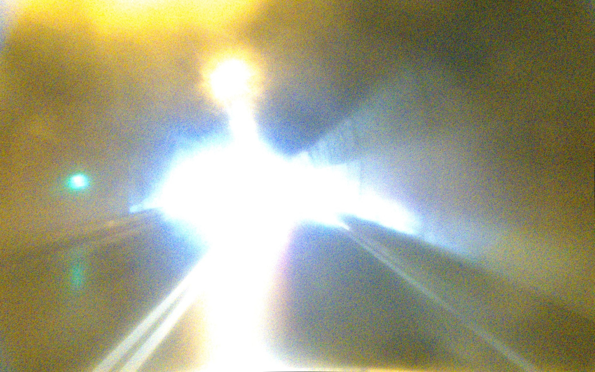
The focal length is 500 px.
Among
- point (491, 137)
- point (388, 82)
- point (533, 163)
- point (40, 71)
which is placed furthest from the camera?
point (388, 82)

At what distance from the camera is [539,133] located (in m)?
7.51

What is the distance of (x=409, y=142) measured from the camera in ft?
48.2

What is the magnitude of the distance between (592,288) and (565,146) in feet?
6.23

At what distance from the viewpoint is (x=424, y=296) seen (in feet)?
23.8

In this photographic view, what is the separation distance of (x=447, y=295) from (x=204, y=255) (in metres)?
5.14

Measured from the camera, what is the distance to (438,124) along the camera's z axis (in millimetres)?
12246

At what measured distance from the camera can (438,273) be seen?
7.97 meters

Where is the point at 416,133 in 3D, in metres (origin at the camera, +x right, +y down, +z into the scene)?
(3.26, -1.34, 14.29)

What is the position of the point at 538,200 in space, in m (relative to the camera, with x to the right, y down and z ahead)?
(3.53, 0.24, 7.49)

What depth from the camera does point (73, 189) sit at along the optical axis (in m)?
15.8

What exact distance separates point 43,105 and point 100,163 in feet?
17.0

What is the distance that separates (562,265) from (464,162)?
4195 millimetres

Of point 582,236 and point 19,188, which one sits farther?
point 19,188

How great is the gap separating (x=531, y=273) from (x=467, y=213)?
2.97 m

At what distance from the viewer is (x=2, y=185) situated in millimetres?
11878

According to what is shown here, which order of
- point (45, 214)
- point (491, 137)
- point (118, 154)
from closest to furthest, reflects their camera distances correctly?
point (491, 137), point (45, 214), point (118, 154)

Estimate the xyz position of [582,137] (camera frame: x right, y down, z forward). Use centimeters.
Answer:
(359, -56, 641)

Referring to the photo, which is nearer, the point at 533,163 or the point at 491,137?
the point at 533,163

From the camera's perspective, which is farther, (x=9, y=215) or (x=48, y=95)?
(x=48, y=95)

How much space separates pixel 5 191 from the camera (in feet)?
38.9

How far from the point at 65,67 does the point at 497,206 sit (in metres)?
11.7

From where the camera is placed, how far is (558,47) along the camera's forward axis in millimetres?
6729
